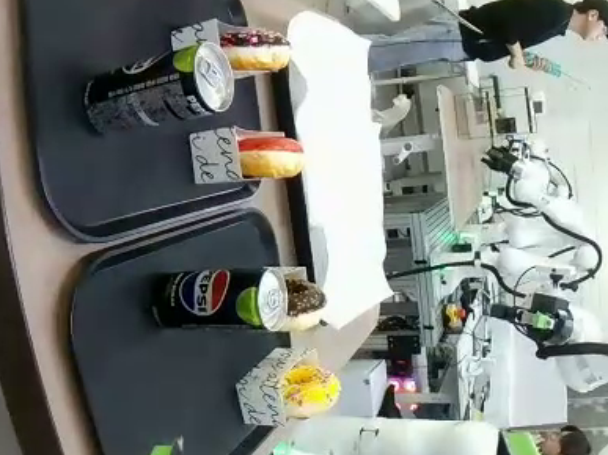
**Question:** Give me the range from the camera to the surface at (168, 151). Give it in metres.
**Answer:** 0.531 m

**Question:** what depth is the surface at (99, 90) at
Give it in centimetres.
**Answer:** 41.2 cm

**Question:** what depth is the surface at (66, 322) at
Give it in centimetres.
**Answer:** 39.9 cm

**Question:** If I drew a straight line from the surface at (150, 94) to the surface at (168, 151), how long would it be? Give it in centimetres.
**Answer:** 14.1 cm

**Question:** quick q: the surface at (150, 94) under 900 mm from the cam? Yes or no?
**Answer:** yes

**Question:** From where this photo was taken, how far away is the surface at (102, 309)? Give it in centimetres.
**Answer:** 43.4 cm

